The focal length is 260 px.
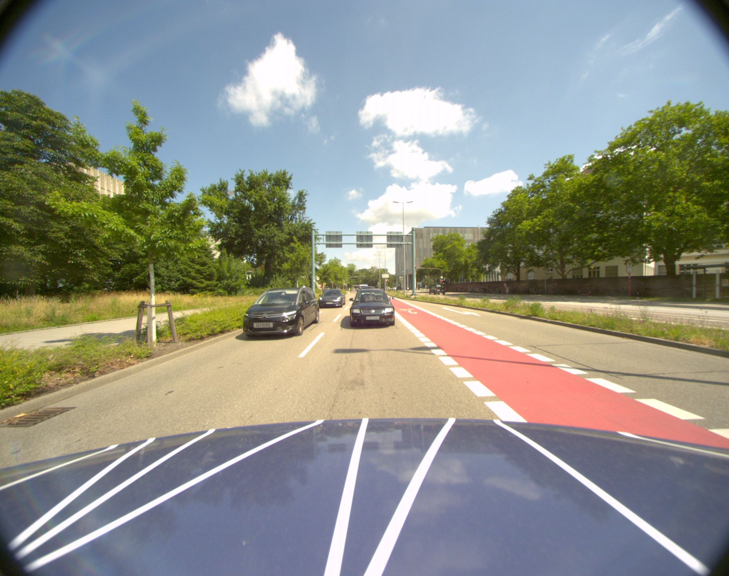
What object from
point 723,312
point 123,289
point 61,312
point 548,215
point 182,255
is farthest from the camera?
point 548,215

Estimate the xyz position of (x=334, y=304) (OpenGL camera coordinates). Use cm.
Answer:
(-234, -100, -1914)

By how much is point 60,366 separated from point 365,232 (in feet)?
81.3

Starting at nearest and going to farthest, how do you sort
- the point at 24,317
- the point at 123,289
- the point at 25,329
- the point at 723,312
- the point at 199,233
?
the point at 199,233, the point at 25,329, the point at 24,317, the point at 723,312, the point at 123,289

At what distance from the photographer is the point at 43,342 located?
7633 mm

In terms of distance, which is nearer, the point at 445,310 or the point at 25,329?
the point at 25,329

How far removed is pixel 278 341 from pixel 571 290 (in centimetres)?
3936

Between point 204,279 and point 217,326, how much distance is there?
21.0m

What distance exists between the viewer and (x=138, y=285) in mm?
25228

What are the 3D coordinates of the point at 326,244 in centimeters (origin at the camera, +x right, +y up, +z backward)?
(-419, 487, -2696)

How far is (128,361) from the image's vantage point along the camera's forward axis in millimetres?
5440

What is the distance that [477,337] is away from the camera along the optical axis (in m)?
7.89

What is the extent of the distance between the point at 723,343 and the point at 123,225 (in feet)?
45.4

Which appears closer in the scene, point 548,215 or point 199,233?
point 199,233

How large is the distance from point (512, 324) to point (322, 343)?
7.34m

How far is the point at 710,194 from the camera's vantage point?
19590mm

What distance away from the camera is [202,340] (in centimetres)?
758

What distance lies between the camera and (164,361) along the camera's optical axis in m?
5.99

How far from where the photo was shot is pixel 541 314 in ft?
33.2

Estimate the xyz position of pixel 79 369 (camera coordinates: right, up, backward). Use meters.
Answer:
(-5.10, -1.40, -4.56)

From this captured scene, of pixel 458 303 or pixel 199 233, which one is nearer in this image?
pixel 199 233

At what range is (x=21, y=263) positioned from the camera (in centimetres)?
1193

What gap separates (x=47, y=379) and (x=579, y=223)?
36.5 m
